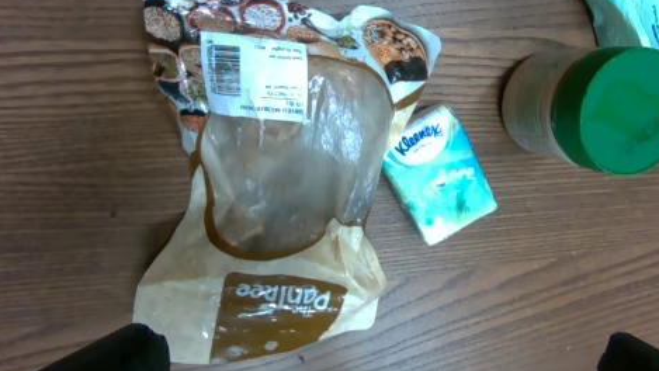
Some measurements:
Input: distance from fingertips to the small Kleenex pack near (432, 169) in centimetres? Number only.
Output: 18.8
Input: Find the gripper-frame vertical offset from the pointing axis to the green-lidded jar. Report lengths in centimetres.
Output: up 1.2
Input: Measure the sideways offset of the brown snack bag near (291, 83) from the jaws. Report lengths in centimetres.
Output: left 4.3
